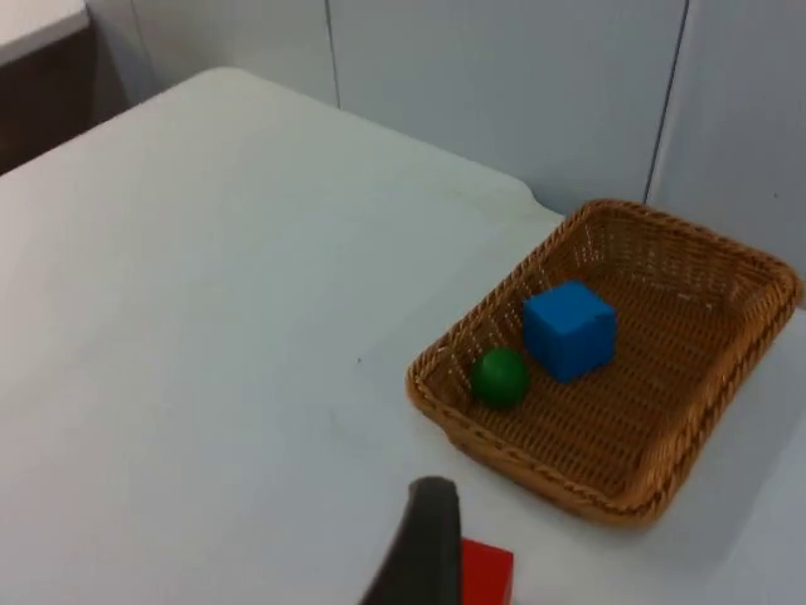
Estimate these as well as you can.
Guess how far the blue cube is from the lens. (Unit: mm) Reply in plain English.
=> 570 millimeters.
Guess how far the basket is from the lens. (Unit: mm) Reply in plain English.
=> 558 millimeters.
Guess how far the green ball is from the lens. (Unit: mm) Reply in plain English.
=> 557 millimeters.
